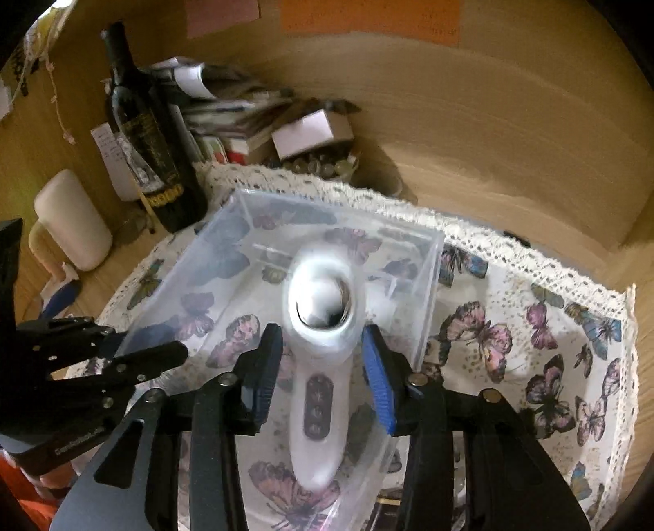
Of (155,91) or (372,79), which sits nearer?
(155,91)

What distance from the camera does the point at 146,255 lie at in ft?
0.886

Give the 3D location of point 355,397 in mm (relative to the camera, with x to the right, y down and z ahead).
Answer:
(24, 88, 159)

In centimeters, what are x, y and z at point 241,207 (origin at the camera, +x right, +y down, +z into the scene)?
(-6.4, -5.1, 19.2)

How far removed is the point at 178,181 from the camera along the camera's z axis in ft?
0.806

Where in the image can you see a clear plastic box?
(334, 221)

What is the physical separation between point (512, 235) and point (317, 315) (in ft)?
0.882

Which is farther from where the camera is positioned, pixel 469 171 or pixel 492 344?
pixel 469 171

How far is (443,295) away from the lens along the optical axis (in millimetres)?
204

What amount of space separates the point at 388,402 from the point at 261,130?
0.901 feet

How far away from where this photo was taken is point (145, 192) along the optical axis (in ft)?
0.768

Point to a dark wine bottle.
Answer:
(151, 134)

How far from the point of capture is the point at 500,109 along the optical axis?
0.172 m

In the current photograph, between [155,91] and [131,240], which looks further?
[131,240]

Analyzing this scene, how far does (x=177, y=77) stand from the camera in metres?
0.173

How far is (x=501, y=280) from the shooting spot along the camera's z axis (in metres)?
0.205

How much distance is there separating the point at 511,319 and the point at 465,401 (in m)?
0.173

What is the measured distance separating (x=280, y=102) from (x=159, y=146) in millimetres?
143

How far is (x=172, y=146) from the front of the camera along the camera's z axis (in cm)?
22.0
